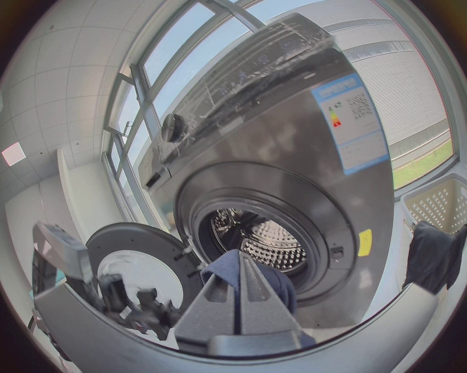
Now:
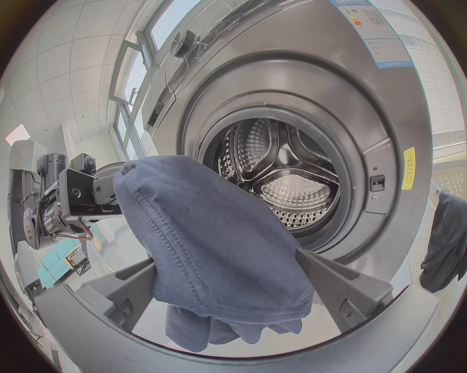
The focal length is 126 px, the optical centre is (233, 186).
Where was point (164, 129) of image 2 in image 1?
[162, 194]
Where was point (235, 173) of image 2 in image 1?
[227, 217]
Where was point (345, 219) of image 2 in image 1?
[313, 273]
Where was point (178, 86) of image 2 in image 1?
[172, 166]
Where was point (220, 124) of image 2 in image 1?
[210, 207]
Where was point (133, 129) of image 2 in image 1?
[126, 160]
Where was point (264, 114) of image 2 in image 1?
[245, 207]
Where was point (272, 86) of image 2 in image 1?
[250, 186]
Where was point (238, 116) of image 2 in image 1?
[225, 205]
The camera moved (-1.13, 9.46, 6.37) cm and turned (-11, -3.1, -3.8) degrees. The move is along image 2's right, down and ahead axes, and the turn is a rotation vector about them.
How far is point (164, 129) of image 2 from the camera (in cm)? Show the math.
In image 1: (162, 194)
Lens distortion: too large to triangulate
Depth ≈ 29.0 cm
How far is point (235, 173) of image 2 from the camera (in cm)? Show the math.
In image 1: (227, 217)
Lens distortion: small
Corrected for the turn = (227, 217) rotated by (11, 3.1, 3.8) degrees = (233, 192)
Shift in y = 192 - 173 = 19 px
Pixels from centre = 192 - 186 = 6 px
Depth = (focal length · move down - pixels from centre · move ahead) / shift = (126 · 9.46 - 6 · 6.37) / 19 = (1191.96 - 38.22) / 19 = 1153.74 / 19 = 60.7 cm
